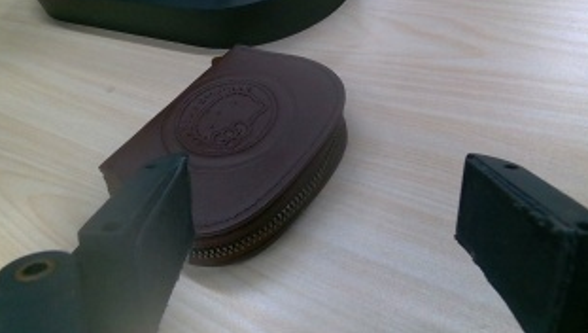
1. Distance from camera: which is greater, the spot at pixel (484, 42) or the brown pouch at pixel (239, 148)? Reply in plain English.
Checking the spot at pixel (484, 42) against the brown pouch at pixel (239, 148), the farther from the camera turns out to be the spot at pixel (484, 42).
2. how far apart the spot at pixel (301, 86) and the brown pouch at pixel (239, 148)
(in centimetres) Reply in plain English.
The distance from the spot at pixel (301, 86) to the brown pouch at pixel (239, 148) is 4.3 centimetres.
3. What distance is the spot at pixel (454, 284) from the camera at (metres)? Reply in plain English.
The range from the camera to the spot at pixel (454, 284) is 0.150 metres.
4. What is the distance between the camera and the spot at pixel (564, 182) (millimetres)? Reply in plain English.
The depth of the spot at pixel (564, 182) is 166 millimetres.
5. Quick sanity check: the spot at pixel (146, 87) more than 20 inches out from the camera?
nope
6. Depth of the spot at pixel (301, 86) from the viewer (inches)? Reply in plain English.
In camera coordinates, the spot at pixel (301, 86) has a depth of 7.4 inches.
